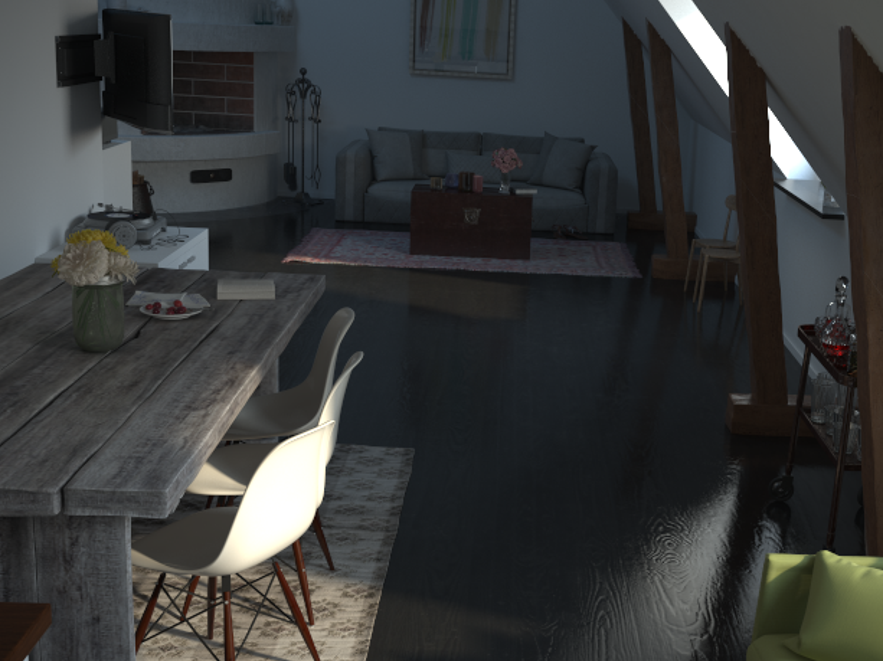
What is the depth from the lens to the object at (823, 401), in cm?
487.0
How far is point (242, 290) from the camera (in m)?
4.71
